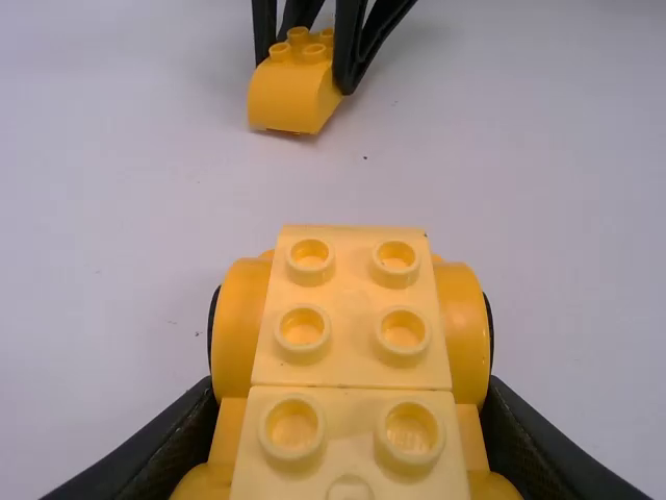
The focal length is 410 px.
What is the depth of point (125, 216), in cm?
14.8
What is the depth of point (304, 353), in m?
0.068
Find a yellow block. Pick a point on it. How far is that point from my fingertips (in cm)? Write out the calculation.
Where the fingertips would meet: at (343, 401), depth ≈ 9.5 cm
Yellow block: at (295, 96), depth ≈ 16.4 cm
Ahead = object depth − fingertip depth = 16.4 − 9.5 = 6.9 cm
Right of the fingertips ≈ -1.9 cm
Down from the fingertips ≈ -9.8 cm
Distance = √(ahead² + right² + down²) = √(6.9² + (-1.9)² + (-9.8)²) = 12.1 cm
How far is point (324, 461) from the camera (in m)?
0.058
